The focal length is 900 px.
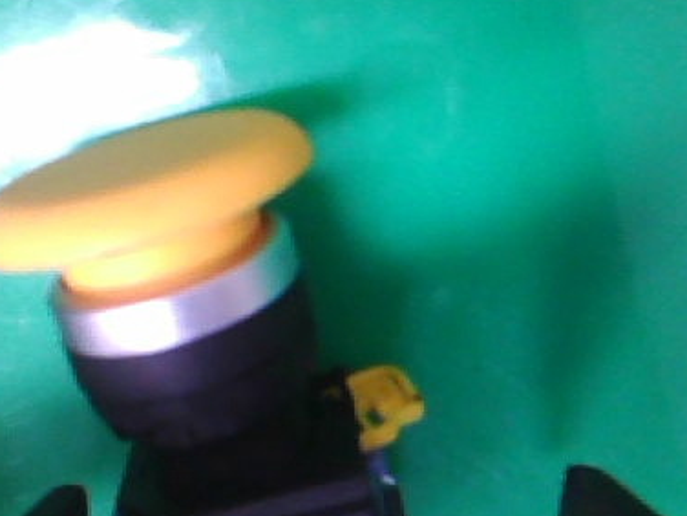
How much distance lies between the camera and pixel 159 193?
3.70 inches

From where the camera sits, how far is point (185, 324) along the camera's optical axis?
9.8cm

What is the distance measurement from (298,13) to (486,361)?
0.057 meters

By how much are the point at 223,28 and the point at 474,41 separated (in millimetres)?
33

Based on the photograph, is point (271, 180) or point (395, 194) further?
point (395, 194)

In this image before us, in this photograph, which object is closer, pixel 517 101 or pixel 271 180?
pixel 271 180

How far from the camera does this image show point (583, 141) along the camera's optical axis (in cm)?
12.8

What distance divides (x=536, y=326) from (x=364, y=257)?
0.092 ft

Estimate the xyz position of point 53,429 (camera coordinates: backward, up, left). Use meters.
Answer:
(-0.134, -0.026, 0.044)

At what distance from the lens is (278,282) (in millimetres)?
105

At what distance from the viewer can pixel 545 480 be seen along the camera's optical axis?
142 millimetres

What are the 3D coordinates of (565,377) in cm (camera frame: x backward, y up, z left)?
(-13.7, -1.8, -3.4)

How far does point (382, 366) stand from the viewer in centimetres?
13.0

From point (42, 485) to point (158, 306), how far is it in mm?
55

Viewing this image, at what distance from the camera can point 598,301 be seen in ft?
0.441

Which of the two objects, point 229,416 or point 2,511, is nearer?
point 229,416

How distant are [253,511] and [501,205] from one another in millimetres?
55

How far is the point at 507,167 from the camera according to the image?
12.7cm

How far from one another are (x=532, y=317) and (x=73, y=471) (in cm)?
7.3

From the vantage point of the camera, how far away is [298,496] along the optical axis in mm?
106

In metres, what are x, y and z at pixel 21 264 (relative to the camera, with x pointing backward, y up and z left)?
(-0.097, -0.001, 0.035)
